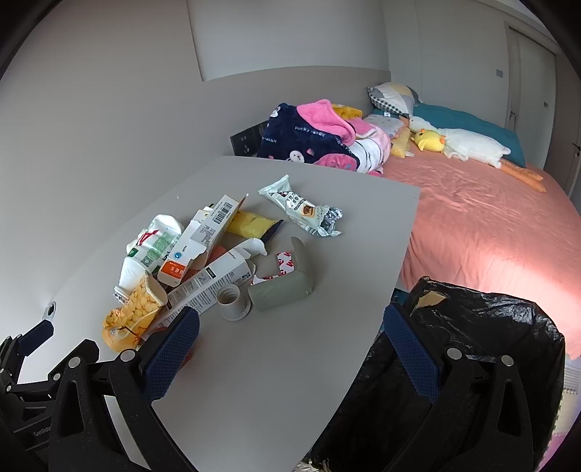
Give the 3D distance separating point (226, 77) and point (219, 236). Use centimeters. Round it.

They're about 50 centimeters apart.

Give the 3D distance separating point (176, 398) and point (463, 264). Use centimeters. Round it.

They're about 86 centimeters apart.

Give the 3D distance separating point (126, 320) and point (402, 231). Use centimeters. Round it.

They're about 32 centimeters apart.

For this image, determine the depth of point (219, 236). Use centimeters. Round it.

Approximately 25 centimeters.

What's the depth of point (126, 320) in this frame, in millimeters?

Roughly 153 millimeters.

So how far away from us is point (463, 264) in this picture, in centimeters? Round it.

Its depth is about 61 centimeters.

